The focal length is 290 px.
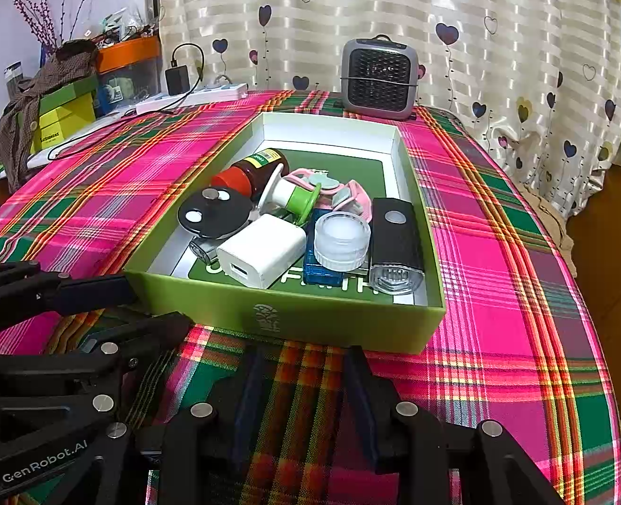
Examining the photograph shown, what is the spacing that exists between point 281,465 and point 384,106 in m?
0.464

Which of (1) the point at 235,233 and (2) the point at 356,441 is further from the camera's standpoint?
(1) the point at 235,233

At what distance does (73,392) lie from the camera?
0.210 ft

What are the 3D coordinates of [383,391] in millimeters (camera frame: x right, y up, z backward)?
(25, -45, -85)

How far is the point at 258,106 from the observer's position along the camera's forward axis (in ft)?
1.461

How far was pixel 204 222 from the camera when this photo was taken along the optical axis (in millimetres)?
160

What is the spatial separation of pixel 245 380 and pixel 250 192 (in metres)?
0.139

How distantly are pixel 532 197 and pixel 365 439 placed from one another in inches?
29.63

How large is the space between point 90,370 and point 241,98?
58.7 cm

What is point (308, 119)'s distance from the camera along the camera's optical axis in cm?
28.9

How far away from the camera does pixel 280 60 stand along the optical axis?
0.635m

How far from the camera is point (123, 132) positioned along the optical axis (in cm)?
41.9

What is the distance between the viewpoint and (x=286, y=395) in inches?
4.39

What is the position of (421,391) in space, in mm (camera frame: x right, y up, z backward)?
(51, -61, -112)

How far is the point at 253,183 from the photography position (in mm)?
198

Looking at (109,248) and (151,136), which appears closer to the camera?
(109,248)

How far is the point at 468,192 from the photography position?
253mm

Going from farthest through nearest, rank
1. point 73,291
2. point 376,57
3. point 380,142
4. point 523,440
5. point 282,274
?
1. point 376,57
2. point 380,142
3. point 282,274
4. point 73,291
5. point 523,440

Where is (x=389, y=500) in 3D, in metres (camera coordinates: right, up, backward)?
(0.031, -0.092, -0.077)

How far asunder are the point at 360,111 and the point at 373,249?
36.4cm

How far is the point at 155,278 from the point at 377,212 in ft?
0.420

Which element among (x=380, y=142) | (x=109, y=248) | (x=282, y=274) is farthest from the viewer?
(x=380, y=142)
